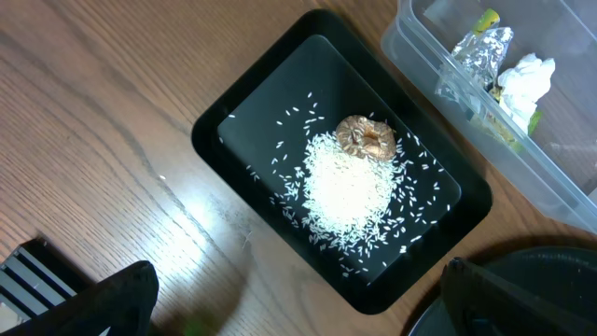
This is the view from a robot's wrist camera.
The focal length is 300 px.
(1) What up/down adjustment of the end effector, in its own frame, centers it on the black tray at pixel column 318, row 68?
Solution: 2.6 cm up
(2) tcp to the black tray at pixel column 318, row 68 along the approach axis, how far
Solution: 26.5 cm
